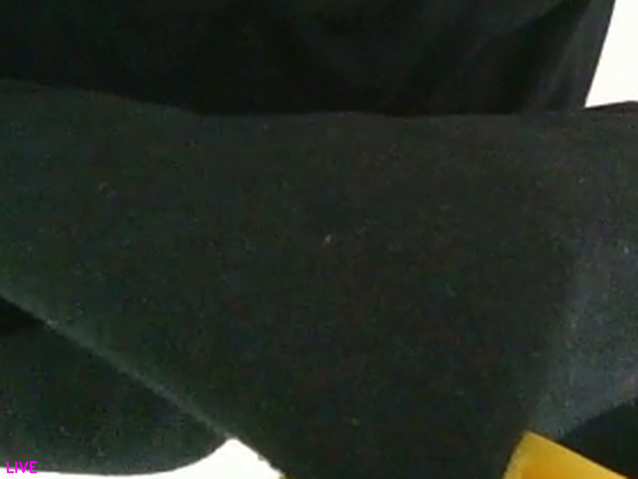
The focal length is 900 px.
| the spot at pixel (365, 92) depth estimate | 255 millimeters |
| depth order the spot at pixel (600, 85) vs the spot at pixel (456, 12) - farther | the spot at pixel (600, 85) |
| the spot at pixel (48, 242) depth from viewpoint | 104 millimeters |
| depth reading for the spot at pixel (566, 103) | 317 millimeters |
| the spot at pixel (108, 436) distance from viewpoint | 167 millimeters |
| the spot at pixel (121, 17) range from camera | 220 millimeters |
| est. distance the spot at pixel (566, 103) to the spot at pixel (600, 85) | 41 millimeters |
